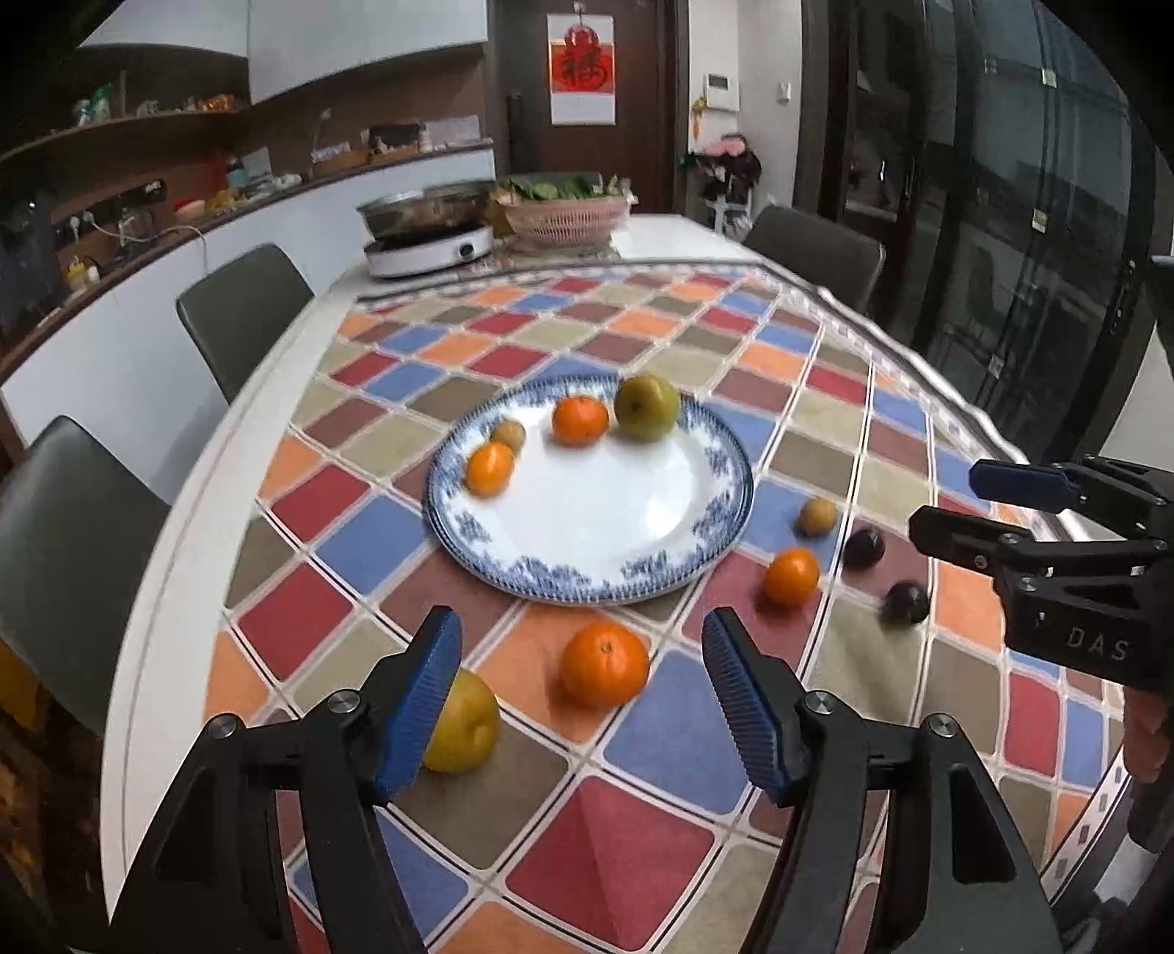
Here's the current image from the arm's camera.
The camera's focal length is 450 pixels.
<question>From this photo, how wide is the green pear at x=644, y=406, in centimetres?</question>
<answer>4.8 centimetres.</answer>
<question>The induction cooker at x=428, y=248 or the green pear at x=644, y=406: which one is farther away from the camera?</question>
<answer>The induction cooker.</answer>
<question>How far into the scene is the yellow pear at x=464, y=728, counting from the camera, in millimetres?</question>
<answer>156 millimetres.</answer>
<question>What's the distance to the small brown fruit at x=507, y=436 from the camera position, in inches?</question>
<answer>12.2 inches.</answer>
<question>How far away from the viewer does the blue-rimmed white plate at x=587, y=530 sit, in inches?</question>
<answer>10.7 inches.</answer>
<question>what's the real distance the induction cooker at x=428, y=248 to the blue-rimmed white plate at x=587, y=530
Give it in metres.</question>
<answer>0.620 metres.</answer>
